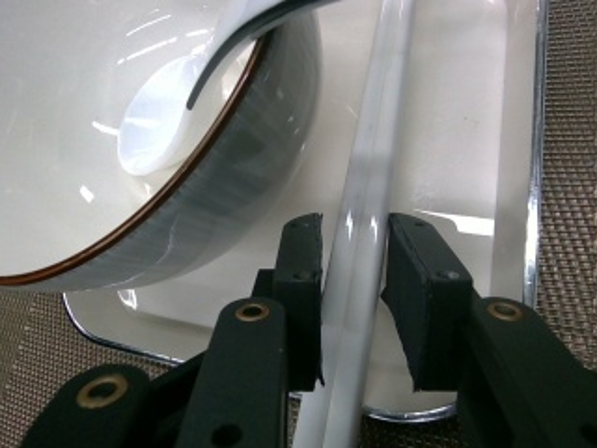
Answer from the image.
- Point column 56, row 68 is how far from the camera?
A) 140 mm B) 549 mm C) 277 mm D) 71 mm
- A) 140 mm
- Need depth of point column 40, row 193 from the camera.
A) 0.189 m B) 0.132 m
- B) 0.132 m
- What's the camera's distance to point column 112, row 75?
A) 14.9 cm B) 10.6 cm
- A) 14.9 cm
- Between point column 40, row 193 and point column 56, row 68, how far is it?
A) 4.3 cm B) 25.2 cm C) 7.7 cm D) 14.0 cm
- A) 4.3 cm
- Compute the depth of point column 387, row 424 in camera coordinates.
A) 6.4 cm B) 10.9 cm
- B) 10.9 cm
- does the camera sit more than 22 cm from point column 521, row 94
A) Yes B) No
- B) No
